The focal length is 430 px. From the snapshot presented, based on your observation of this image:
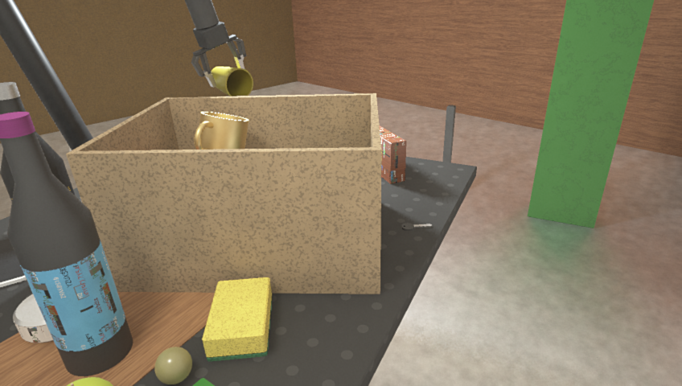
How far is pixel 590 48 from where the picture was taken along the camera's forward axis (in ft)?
5.371

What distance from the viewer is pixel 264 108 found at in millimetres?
800

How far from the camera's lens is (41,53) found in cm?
74.0

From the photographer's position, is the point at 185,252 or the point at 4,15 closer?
the point at 185,252

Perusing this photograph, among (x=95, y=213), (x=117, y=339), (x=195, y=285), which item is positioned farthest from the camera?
(x=195, y=285)

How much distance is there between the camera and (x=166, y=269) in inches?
24.18

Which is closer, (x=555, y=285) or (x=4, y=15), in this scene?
(x=4, y=15)

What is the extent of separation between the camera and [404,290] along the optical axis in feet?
2.036

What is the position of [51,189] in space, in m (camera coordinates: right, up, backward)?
(-0.289, 0.004, -0.426)

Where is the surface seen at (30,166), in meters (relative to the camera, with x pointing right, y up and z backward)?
(-0.299, 0.026, -0.410)

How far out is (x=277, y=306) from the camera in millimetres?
598

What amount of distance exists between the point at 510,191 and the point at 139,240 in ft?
6.718

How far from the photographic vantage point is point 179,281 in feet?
2.041

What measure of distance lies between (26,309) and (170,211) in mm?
221

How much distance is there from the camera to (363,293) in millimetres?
617

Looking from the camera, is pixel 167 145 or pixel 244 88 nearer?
pixel 167 145

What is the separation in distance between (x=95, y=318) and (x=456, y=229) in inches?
65.60

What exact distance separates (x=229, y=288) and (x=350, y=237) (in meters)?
0.178

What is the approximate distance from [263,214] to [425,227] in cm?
33.6

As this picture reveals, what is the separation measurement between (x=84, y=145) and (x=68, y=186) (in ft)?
0.325

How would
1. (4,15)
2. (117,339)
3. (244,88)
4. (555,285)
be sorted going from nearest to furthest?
(117,339), (4,15), (244,88), (555,285)

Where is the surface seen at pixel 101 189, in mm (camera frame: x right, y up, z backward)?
(-316, 5, -561)

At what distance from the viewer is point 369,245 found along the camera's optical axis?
22.76 inches
